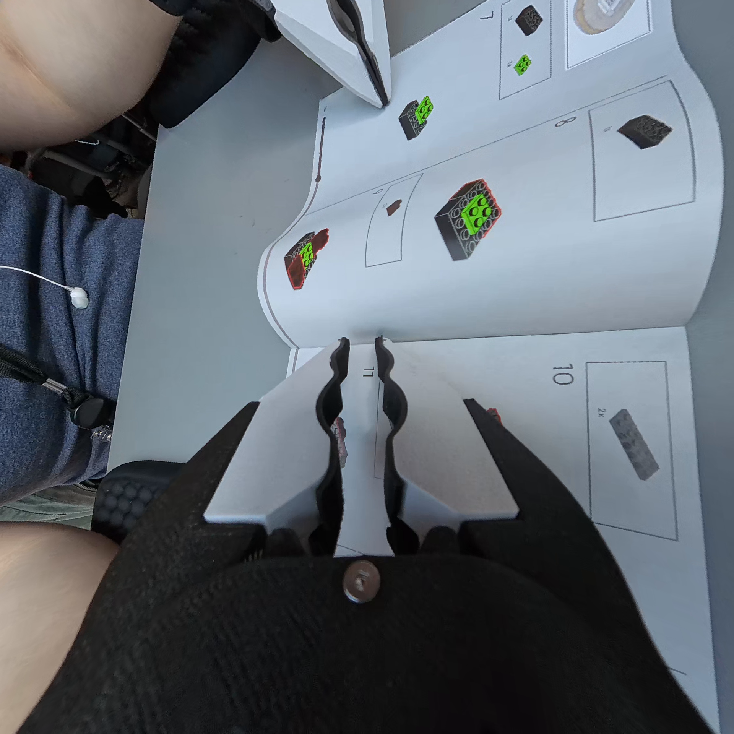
Checking: how far is the spot at pixel [15, 657] from my camera right now? Answer in mm. Return JSON.

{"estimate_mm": 165}

Checking: how far is the spot at pixel [166, 384] from my camera right now? Answer in mm. Return JSON.

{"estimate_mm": 266}

Checking: how far is the spot at pixel [360, 547] from my camera right now? Answer in mm. Return JSON.

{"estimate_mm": 147}

Checking: how far is the spot at pixel [570, 507] from my camera right now? Answer in mm. Return JSON.

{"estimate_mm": 65}

Checking: how far is the spot at pixel [101, 551] from my camera right now? Answer in mm. Return JSON.

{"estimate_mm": 217}

Checking: how far is the spot at pixel [223, 496] from my camera right now? Answer in mm. Return JSON.

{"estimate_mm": 68}

From the spot at pixel [166, 384], how far is the spot at pixel [570, 507]? Answer in mm. Return JSON.

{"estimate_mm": 295}

